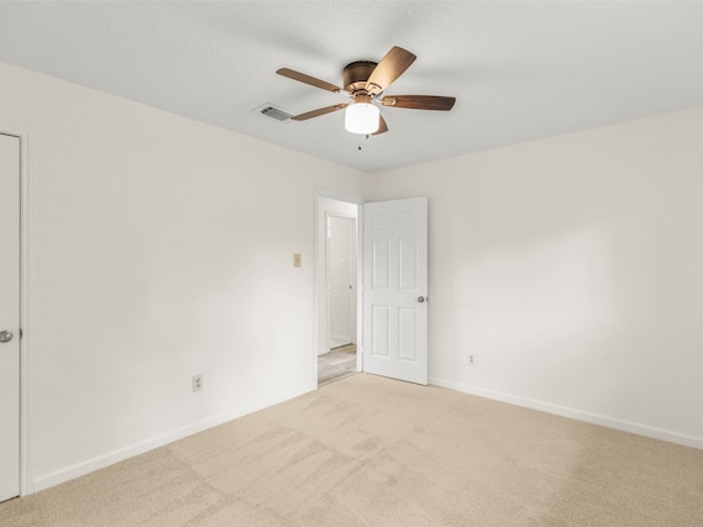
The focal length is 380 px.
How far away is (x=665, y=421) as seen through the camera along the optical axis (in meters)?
2.99

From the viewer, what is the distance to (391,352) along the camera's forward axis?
4.47 metres

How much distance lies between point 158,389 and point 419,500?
1.94 metres

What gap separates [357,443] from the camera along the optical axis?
282cm

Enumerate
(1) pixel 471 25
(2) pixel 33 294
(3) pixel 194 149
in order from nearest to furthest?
(1) pixel 471 25
(2) pixel 33 294
(3) pixel 194 149

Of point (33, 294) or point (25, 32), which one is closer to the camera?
point (25, 32)

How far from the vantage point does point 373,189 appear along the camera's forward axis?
4774mm

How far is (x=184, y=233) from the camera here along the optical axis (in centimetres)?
292

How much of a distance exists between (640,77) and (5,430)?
4268 mm

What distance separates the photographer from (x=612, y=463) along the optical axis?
262 centimetres

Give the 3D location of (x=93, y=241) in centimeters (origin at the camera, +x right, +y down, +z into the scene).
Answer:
(-169, -15, 243)

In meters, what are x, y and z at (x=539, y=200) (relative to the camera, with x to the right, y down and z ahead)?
(1.72, -0.58, 3.57)

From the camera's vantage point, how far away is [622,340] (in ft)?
10.4

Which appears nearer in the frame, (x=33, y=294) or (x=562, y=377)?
(x=33, y=294)

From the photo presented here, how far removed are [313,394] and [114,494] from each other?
196 centimetres

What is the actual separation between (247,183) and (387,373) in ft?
8.75

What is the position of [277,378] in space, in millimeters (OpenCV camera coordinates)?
(-715, 1103, 3638)

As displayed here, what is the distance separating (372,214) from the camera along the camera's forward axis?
462 centimetres

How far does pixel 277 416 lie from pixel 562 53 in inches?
129

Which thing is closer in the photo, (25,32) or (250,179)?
(25,32)

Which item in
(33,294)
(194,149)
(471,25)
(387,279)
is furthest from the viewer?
(387,279)

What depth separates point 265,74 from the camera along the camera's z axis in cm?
227

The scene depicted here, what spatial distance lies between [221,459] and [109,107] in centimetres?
250
